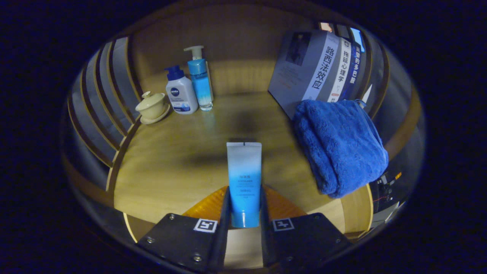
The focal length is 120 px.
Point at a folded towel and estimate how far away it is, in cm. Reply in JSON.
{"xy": [338, 146], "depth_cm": 13.0}
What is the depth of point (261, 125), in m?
0.248
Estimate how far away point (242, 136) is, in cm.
22.7
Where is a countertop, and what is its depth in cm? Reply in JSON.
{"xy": [171, 160], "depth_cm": 18.6}
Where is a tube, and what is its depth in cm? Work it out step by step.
Location: (244, 182)
Opposite edges: (228, 185), (261, 185)
Apparent span = 261 - 228 = 33 px
True span ~ 3.5 cm
Depth = focal length * true span / apparent span = 120 * 3.5 / 33 = 12.7 cm
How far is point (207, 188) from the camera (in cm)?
15.6
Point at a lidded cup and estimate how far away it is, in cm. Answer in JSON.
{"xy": [152, 106], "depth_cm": 21.5}
